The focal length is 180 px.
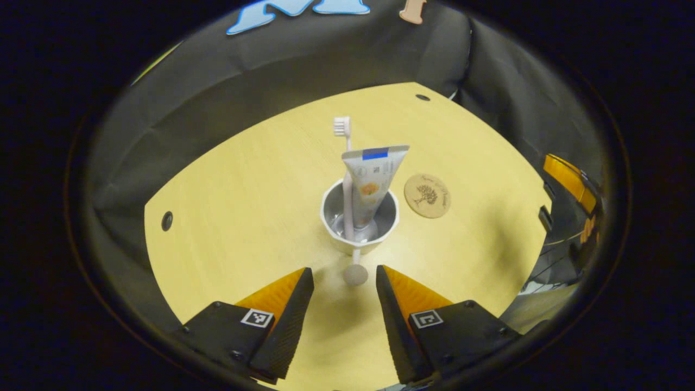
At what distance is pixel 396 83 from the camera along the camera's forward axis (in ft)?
1.928

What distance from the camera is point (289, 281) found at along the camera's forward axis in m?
0.115

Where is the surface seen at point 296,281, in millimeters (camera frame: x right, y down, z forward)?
(-40, 75, 117)

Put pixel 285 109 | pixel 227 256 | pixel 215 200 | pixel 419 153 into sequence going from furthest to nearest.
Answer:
pixel 285 109, pixel 419 153, pixel 215 200, pixel 227 256

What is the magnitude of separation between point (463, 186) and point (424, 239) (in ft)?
0.589

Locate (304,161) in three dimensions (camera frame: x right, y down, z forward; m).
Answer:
(-0.090, -0.086, 0.344)

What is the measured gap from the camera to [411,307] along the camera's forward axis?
0.260 ft

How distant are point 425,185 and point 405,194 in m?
0.055

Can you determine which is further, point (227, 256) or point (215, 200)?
point (215, 200)

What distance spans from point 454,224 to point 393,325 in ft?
0.883

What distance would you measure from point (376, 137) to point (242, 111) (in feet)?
1.304

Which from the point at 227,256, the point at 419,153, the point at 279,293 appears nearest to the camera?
the point at 279,293

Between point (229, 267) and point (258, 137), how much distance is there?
0.366 metres

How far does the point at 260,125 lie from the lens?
0.424m

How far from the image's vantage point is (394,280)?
11.8 centimetres

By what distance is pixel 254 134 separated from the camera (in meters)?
0.401

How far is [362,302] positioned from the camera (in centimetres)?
20.7

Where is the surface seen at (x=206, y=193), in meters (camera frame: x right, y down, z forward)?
(-0.325, -0.010, 0.299)

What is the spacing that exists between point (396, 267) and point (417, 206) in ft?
0.425

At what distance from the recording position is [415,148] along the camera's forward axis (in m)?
0.374

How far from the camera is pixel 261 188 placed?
0.307 m

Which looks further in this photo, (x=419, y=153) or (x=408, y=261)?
(x=419, y=153)

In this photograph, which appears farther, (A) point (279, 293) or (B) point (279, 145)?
(B) point (279, 145)
